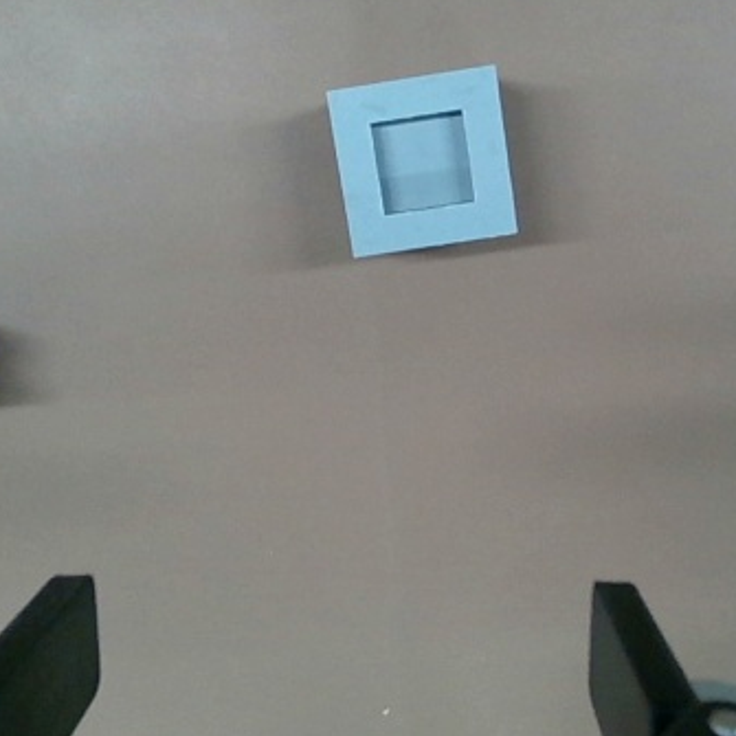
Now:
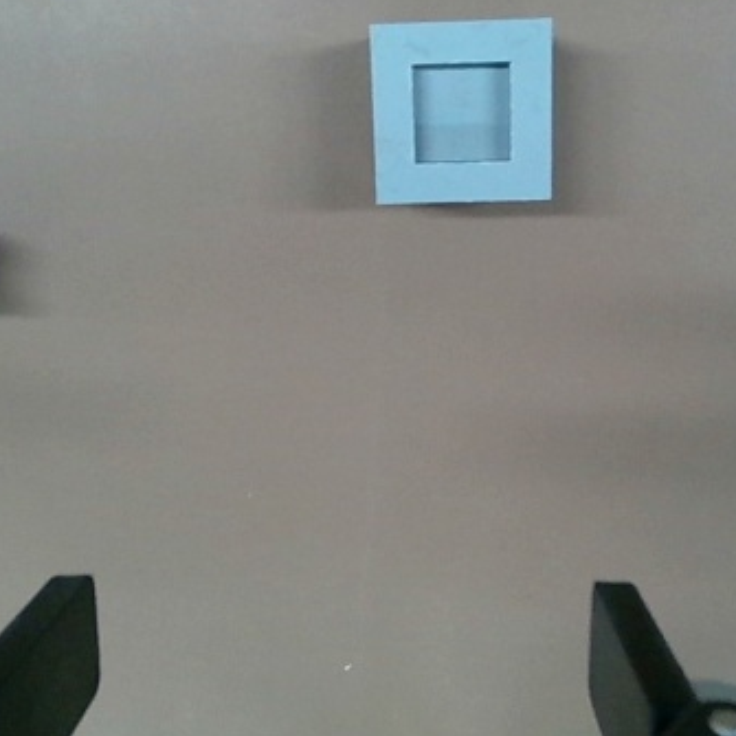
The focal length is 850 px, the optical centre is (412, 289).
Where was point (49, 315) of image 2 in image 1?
[59, 400]
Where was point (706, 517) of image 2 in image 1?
[715, 521]
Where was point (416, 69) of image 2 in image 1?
[375, 127]
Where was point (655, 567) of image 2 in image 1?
[670, 576]
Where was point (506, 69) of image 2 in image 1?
[459, 116]
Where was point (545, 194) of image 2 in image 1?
[512, 228]
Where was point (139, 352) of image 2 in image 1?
[148, 425]
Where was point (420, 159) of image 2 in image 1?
[389, 210]
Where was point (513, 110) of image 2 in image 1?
[470, 154]
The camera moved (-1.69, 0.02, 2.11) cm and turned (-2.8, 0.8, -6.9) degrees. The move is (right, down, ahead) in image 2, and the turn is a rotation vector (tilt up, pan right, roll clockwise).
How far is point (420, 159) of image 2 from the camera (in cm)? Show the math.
Same point in image 1: (389, 210)
Lens distortion: small
Without the rotation = (389, 210) rotated by (2.8, -0.8, 6.9) degrees = (389, 165)
Shift in x = 389 - 420 = -31 px
Pixels from centre = 389 - 412 = -23 px
Depth = (focal length * move right - pixels from centre * move ahead) / shift = (850 * (-1.69) - (-23) * 2.11) / (-31) = (-1436.5 - (-48.53)) / (-31) = -1387.97 / (-31) = 44.8 cm
